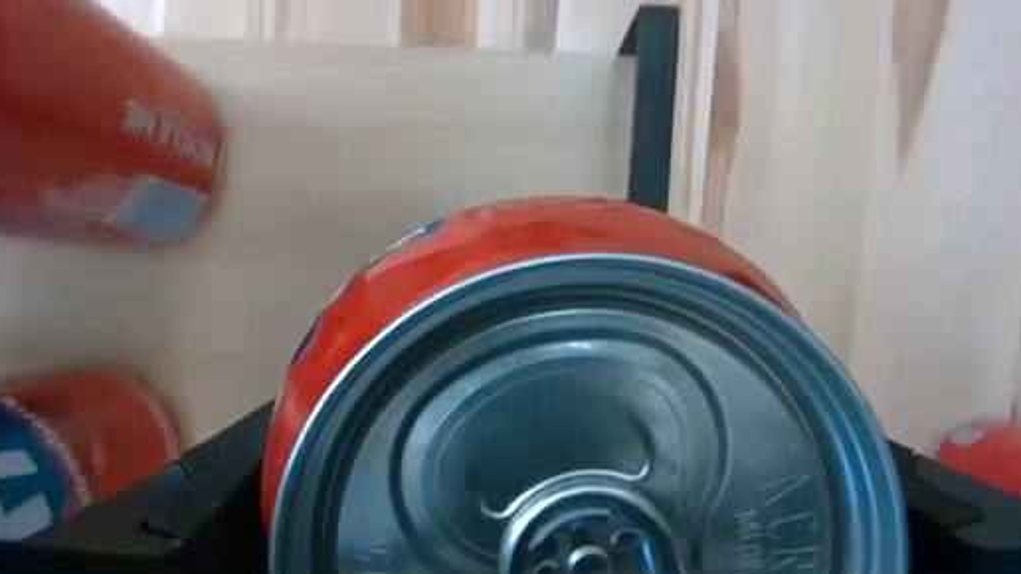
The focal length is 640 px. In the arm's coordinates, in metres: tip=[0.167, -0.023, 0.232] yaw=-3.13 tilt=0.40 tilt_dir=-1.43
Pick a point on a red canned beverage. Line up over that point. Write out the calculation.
Red canned beverage: pixel (584, 430)
Going straight down, the gripper lands at: (528, 410)
Offset right in the image ≈ 0.005 m
Offset up in the image ≈ 0.003 m
Image right, in the arm's axes = (cos(yaw), sin(yaw)) = (cos(-3.13), sin(-3.13)) = (-1.000, -0.012)
Image up, in the arm's axes = (-sin(yaw), cos(yaw)) = (0.012, -1.000)
Move = offset right × image right + offset up × image up = 0.005 × (-1.000, -0.012) + 0.003 × (0.012, -1.000) = (-0.005, -0.003) m
Target = tip + move = (0.167, -0.023) + (-0.005, -0.003) = (0.162, -0.026) m
Distance to move = √((-0.005)² + (-0.003)²) = 0.006 m
Lined up already (within 0.02 m)? 0.006 < 0.02, so yes
